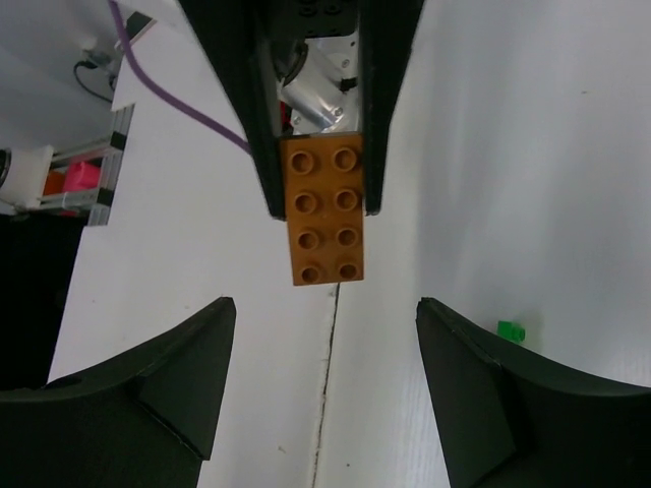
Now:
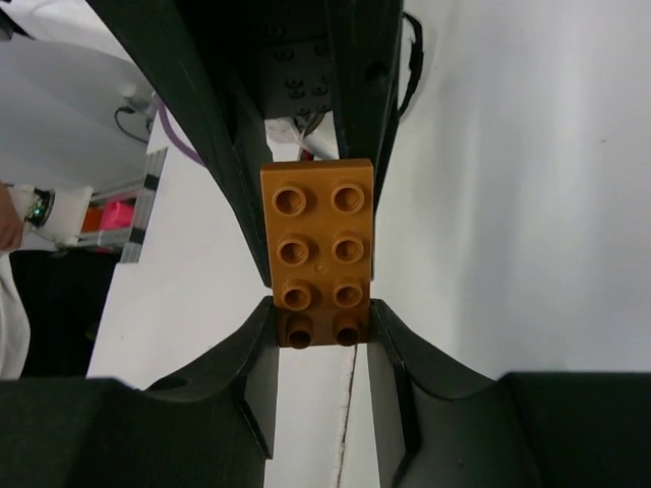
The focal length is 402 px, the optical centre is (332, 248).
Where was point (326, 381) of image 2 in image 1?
[306, 336]
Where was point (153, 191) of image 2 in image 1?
[120, 150]
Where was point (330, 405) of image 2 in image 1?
[310, 358]
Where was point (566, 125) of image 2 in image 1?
[547, 76]
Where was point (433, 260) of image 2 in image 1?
[413, 214]
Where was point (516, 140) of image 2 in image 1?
[497, 92]
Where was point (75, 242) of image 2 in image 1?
[37, 205]
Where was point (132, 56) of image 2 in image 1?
moved
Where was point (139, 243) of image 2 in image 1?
[108, 205]
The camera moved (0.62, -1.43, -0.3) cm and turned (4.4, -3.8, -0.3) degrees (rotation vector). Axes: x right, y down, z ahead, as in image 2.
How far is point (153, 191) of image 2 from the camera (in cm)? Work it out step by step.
Same point in image 1: (120, 150)
Lens distortion: small
Corrected for the turn = (120, 150) rotated by (-4.4, 3.8, 0.3) degrees = (156, 184)
Shift in y = 184 - 191 = -7 px, too small to triangulate
Estimated depth ≈ 77.7 cm
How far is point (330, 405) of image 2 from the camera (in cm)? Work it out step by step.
Same point in image 1: (310, 358)
Lens distortion: small
Corrected for the turn = (310, 358) rotated by (-4.4, 3.8, 0.3) degrees = (336, 392)
Shift in y = 392 - 405 = -13 px
Pixels from centre = 392 - 248 = 144 px
Depth = (focal length · move down - pixels from centre · move ahead) / shift = (402 · (-1.43) - 144 · (-0.3)) / (-13) = (-574.86 - (-43.2)) / (-13) = -531.66 / (-13) = 40.9 cm
